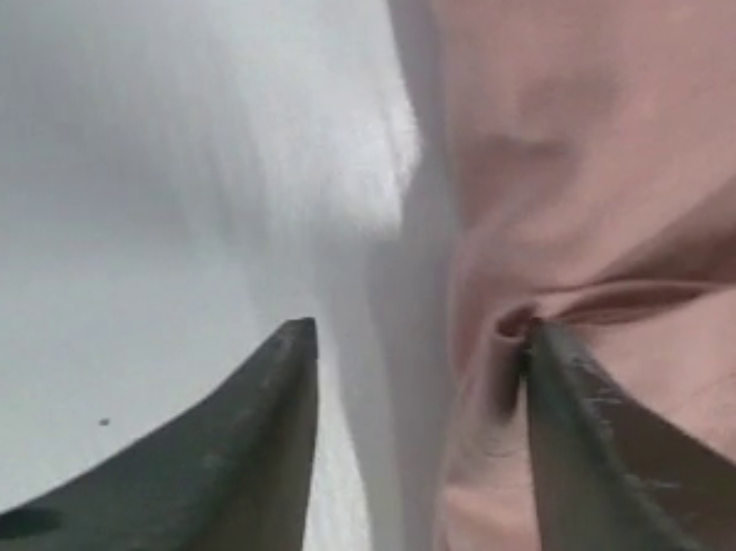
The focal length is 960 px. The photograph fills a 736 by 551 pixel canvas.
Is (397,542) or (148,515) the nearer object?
(148,515)

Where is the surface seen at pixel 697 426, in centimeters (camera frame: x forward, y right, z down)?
(15.8, 5.6, 2.6)

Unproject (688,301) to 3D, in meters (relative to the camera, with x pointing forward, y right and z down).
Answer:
(0.152, 0.052, 0.004)

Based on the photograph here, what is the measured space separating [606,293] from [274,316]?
0.179 feet

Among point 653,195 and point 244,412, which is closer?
point 244,412

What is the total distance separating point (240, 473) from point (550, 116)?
0.077 meters

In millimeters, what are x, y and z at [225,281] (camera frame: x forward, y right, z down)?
(156, -23, 1)

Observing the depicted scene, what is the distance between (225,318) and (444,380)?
4.1cm

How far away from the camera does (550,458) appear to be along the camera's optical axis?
0.116m

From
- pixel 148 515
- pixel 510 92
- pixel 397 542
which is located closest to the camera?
pixel 148 515

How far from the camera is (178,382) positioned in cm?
15.8

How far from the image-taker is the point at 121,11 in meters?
0.142

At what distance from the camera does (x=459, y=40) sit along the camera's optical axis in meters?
0.140

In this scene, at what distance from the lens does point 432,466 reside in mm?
174

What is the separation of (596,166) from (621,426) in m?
0.055

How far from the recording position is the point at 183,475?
8.7 centimetres

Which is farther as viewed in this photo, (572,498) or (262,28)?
(262,28)

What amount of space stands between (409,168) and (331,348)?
33 mm

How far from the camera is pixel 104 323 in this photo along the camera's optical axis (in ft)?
0.500

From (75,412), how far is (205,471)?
2.91 inches

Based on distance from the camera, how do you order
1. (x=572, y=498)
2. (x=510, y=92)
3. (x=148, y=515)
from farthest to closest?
1. (x=510, y=92)
2. (x=572, y=498)
3. (x=148, y=515)

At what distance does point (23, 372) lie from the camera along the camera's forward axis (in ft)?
0.496

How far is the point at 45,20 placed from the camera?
0.139 metres
